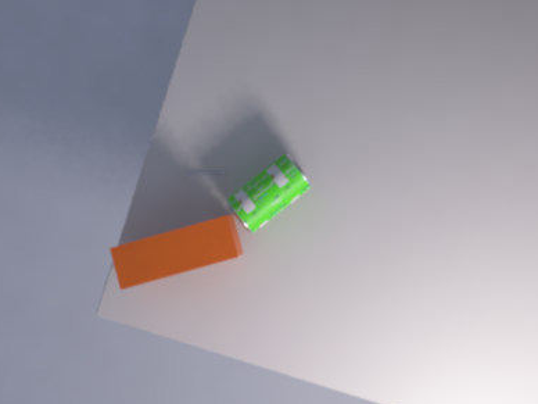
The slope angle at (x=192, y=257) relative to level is 0°.
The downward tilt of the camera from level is 88°.
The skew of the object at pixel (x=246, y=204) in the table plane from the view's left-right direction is 38°.
